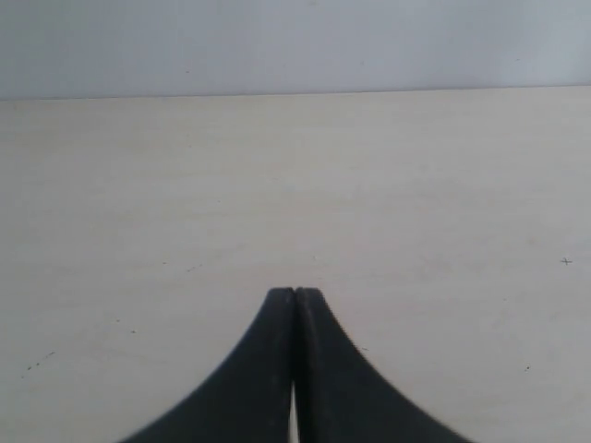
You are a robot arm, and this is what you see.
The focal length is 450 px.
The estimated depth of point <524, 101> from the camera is 67.3 cm.
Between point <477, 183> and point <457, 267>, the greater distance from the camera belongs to point <477, 183>.
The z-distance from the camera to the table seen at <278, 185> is 47.4 cm.
